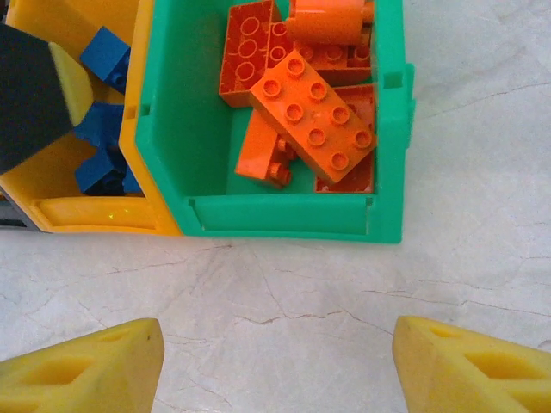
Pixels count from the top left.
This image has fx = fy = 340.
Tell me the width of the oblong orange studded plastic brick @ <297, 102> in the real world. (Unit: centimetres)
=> 3.2 centimetres
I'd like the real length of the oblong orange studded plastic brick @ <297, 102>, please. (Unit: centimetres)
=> Probably 6.4 centimetres.
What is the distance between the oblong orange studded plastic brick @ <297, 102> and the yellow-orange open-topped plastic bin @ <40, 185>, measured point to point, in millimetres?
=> Somewhere around 185 millimetres.
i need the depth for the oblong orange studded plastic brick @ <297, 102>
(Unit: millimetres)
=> Around 165 millimetres.
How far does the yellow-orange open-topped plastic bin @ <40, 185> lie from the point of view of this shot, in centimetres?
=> Somewhere near 22.8 centimetres.
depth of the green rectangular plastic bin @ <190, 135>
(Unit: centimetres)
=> Close to 18.6 centimetres.
